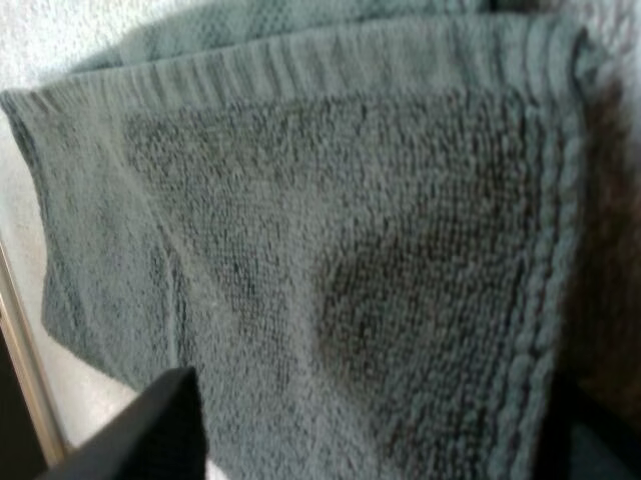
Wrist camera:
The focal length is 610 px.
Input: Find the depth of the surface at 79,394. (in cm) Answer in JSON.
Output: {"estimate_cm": 48.1}
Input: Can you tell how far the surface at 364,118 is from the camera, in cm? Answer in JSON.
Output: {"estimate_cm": 12.0}
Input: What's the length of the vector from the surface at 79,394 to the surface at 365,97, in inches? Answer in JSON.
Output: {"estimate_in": 17.3}
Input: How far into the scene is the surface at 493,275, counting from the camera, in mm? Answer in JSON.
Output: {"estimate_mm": 106}
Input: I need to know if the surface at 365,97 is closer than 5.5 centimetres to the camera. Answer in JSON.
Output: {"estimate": false}
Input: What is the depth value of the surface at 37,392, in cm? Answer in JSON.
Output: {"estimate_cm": 60.5}
